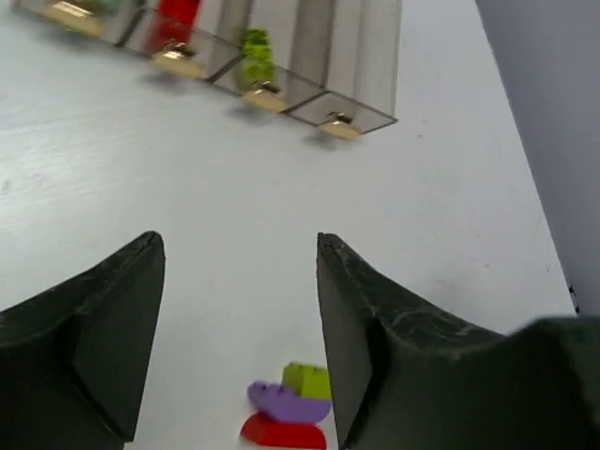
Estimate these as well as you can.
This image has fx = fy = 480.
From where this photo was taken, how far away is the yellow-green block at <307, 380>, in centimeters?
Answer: About 38.5 centimeters from the camera.
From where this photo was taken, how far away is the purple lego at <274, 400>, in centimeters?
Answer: About 36.8 centimeters from the camera.
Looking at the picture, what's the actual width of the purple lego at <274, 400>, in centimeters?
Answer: The purple lego at <274, 400>: about 2.3 centimeters.
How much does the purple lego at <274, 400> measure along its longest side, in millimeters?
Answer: close to 64 millimeters
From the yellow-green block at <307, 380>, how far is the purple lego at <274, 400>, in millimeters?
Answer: 33 millimeters
